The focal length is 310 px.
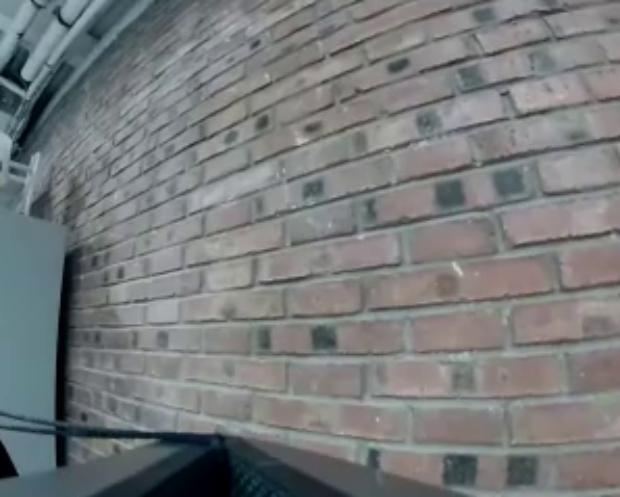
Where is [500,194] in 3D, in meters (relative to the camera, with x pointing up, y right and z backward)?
(0.072, 0.246, -0.397)

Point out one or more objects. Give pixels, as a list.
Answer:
- drawstring [82,429]

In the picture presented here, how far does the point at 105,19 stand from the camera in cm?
124.3

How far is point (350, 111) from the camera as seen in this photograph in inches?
20.46

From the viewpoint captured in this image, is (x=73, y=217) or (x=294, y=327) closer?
(x=294, y=327)

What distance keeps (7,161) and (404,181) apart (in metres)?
1.246

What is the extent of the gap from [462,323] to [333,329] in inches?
6.74

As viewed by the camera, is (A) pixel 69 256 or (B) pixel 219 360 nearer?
(B) pixel 219 360

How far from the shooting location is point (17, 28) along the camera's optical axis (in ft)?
2.836

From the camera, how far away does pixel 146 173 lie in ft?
2.441

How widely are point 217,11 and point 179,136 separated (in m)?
0.422

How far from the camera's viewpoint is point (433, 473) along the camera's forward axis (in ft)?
1.121

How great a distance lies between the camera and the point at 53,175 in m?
1.127

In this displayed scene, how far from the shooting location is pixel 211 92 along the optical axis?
0.697 meters

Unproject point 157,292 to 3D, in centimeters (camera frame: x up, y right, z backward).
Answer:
(-9.3, -33.3, -62.5)

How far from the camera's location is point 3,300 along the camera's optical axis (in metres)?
0.554

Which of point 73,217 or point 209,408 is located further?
point 73,217

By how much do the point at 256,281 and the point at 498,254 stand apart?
35.5cm
